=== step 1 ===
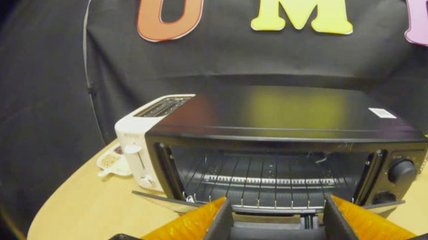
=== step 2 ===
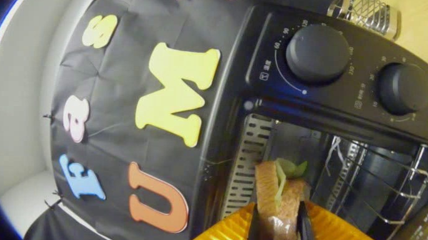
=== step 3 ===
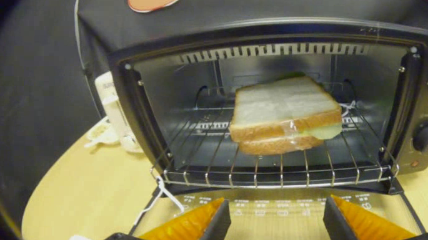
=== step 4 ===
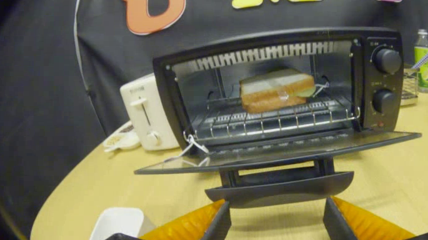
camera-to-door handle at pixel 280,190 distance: 12.5 cm
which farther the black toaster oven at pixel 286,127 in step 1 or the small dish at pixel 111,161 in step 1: the small dish
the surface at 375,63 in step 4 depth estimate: 17.2 cm
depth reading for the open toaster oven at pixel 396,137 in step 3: 12.2 cm
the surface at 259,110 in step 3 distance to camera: 18.3 cm
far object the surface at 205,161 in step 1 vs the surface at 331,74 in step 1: the surface at 331,74 in step 1
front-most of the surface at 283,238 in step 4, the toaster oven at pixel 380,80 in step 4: the surface at 283,238 in step 4
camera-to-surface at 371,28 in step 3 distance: 8.9 cm
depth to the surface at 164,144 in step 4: 39.4 cm
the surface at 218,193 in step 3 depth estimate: 22.3 cm
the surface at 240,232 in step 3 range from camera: 16.6 cm
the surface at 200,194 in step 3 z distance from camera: 22.8 cm
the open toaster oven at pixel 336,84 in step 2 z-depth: 9.2 cm
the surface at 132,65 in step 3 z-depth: 17.1 cm
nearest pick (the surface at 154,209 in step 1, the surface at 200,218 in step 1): the surface at 200,218 in step 1
